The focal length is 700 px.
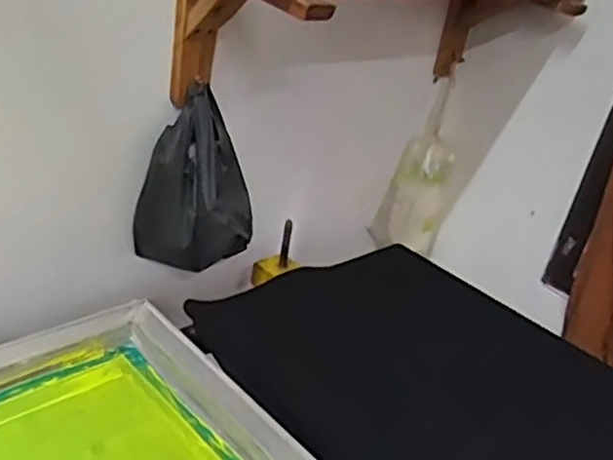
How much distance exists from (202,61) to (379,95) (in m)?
0.462

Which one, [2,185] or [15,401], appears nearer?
[15,401]

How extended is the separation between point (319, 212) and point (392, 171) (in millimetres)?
159

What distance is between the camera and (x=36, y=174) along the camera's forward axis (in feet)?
3.243

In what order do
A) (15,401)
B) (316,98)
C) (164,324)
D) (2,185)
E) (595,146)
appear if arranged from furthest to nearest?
(316,98), (595,146), (2,185), (164,324), (15,401)

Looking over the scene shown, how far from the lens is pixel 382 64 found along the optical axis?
1.224 m

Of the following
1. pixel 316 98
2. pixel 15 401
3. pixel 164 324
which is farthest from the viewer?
pixel 316 98

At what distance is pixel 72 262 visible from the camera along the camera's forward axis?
3.473 ft

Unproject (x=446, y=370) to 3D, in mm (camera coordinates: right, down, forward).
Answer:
(178, 179, 895)

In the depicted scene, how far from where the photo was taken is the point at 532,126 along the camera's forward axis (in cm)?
120.5

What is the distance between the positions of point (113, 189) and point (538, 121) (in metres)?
0.710

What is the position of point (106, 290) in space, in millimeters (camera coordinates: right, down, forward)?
(-312, 95, 1096)

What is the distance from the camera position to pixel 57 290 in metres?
1.039

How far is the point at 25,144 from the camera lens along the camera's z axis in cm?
97.0

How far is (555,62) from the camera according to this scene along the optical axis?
3.787 feet

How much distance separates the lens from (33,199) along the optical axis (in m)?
0.997

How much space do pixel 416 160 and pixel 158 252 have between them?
1.840 ft

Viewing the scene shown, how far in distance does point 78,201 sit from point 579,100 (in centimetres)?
79.5

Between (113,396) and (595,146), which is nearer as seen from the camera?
(113,396)

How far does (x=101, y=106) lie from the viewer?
1027mm

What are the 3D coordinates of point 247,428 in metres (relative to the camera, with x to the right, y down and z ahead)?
(-0.059, 0.195, 0.691)

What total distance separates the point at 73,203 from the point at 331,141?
1.531ft
